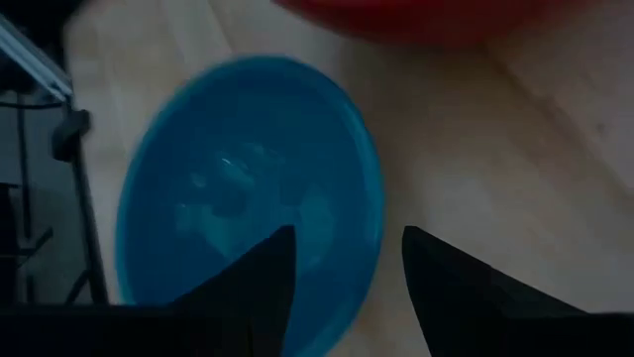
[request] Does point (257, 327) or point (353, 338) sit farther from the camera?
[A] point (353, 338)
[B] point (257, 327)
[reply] [A]
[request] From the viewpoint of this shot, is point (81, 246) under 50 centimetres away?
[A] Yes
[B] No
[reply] [A]
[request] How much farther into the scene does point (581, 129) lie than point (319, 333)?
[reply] 2.2 centimetres.
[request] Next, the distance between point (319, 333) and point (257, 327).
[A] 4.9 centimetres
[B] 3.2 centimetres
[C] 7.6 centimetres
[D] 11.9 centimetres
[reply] [C]
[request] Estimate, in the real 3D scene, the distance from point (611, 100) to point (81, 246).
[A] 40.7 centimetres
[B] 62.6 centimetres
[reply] [A]
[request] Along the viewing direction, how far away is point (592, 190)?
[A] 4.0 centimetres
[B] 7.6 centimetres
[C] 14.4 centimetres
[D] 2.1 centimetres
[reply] [C]
